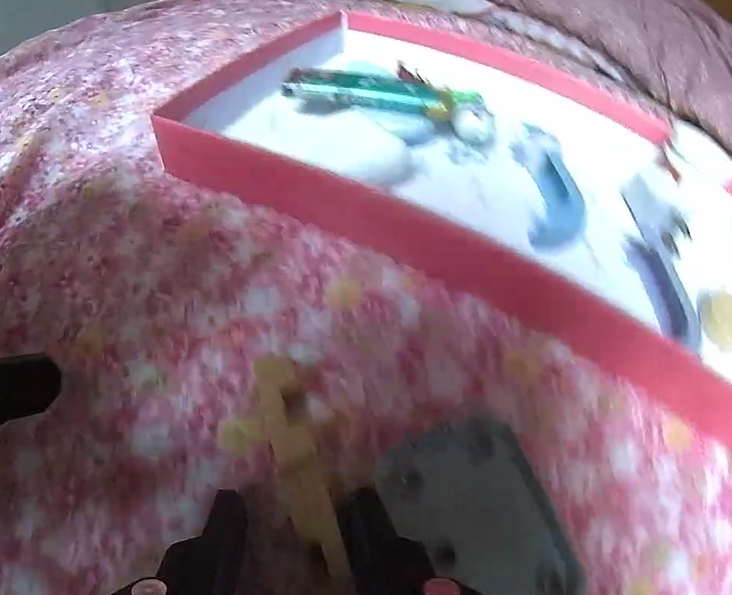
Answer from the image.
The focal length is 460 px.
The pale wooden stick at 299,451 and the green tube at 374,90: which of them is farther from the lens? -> the green tube
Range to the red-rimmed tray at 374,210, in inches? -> approx. 6.2 in
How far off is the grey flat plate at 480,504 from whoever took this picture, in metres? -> approx. 0.116 m
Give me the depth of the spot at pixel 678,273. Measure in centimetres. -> approx. 18.6 cm
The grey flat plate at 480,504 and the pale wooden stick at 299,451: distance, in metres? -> approx. 0.053 m
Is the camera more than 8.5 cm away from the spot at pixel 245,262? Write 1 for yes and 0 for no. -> 1
